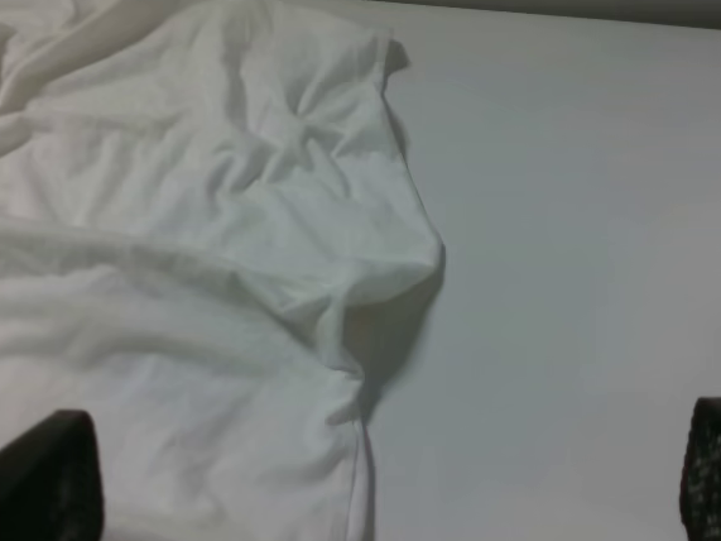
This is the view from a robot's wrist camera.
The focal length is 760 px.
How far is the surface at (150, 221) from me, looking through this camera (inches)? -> approximately 18.8in
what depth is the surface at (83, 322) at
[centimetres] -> approximately 42.0cm
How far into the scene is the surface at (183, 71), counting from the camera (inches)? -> approximately 22.8in
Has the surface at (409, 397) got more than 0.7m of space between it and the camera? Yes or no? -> no
